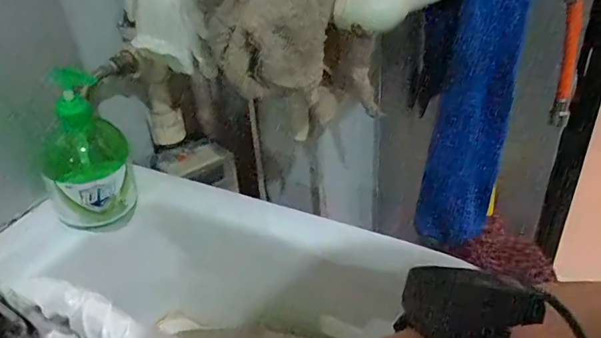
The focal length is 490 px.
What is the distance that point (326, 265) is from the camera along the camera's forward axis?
18.21 inches

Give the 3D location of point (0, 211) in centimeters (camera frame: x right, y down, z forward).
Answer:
(-29.9, 4.3, 49.0)

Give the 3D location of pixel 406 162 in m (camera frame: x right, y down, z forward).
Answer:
(0.128, -0.008, 0.590)

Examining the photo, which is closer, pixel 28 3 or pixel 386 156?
pixel 28 3

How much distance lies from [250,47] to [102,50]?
20.9 cm

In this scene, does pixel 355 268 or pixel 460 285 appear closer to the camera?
pixel 460 285

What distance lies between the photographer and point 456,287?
0.893 feet

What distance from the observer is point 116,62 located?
549 mm

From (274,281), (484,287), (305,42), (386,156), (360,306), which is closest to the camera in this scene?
(484,287)

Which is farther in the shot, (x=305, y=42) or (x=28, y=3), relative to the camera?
(x=28, y=3)

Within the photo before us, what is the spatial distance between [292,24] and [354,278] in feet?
0.761

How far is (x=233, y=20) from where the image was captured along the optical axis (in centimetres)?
42.5

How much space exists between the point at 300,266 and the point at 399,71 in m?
0.209

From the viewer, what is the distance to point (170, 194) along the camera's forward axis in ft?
1.783

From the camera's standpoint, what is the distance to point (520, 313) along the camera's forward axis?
26.8 cm

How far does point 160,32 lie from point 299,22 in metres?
0.175

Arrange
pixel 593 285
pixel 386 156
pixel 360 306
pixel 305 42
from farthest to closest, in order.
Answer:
1. pixel 386 156
2. pixel 360 306
3. pixel 305 42
4. pixel 593 285

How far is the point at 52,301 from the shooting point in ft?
0.796

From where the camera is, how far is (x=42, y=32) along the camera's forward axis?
0.501 meters

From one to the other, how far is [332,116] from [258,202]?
127 millimetres

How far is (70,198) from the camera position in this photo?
0.468 meters

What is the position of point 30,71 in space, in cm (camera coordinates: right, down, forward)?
(-27.8, -10.1, 50.6)

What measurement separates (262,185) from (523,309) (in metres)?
0.429
